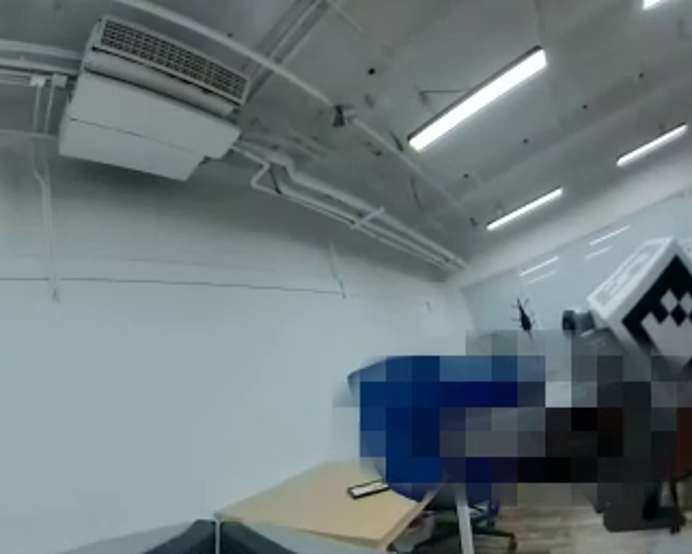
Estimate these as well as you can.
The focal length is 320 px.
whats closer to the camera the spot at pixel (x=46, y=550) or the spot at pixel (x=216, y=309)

the spot at pixel (x=46, y=550)

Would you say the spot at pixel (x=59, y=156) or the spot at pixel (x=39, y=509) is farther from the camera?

the spot at pixel (x=59, y=156)

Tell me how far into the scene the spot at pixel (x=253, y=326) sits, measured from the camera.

2.16m

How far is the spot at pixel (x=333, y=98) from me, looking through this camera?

3.01m

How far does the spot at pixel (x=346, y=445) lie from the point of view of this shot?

2.43m

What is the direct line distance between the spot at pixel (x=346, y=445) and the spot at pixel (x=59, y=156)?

2.92m

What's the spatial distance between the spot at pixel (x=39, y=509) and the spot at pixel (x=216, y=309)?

1.52m

